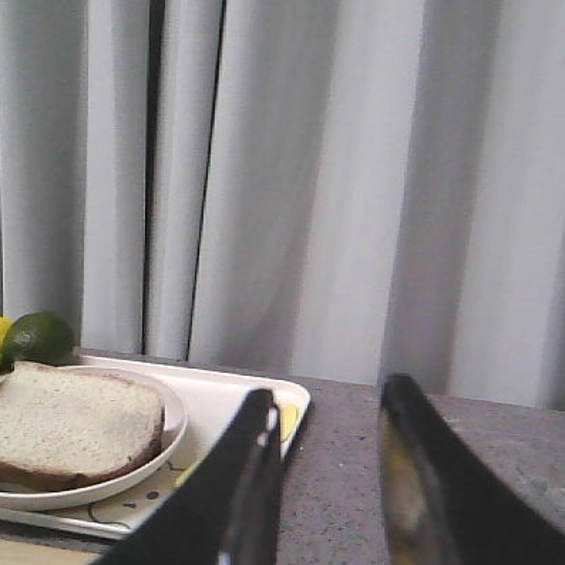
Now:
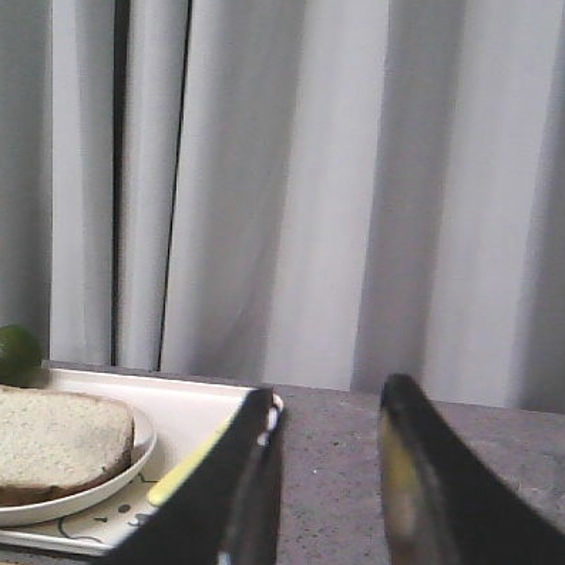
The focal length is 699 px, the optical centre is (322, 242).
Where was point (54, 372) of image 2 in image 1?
[85, 358]
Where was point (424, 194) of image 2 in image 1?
[456, 190]
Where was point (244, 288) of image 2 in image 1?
[272, 281]
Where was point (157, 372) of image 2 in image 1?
[185, 361]
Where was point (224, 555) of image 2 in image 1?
on the gripper
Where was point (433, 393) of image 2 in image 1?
[461, 391]
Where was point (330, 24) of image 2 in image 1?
[365, 18]
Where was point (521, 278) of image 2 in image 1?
[553, 277]
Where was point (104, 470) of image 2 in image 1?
[130, 459]
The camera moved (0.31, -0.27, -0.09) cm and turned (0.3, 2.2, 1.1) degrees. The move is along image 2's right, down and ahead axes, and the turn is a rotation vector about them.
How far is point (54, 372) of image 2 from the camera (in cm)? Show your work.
Same point in image 1: (85, 358)
Lens distortion: small
Without the rotation = (85, 358) rotated by (-0.3, -2.2, -1.1) degrees = (57, 368)
Parallax in y = 368 − 372 = -4 px, too small to triangulate
Depth by eye ≈ 74.6 cm
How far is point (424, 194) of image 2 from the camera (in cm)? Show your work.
Same point in image 1: (456, 190)
Lens distortion: small
Without the rotation = (456, 190) rotated by (-0.3, -2.2, -1.1) degrees = (427, 192)
Parallax in x = 427 − 424 = 3 px, too small to triangulate
Depth by eye ≈ 75.0 cm
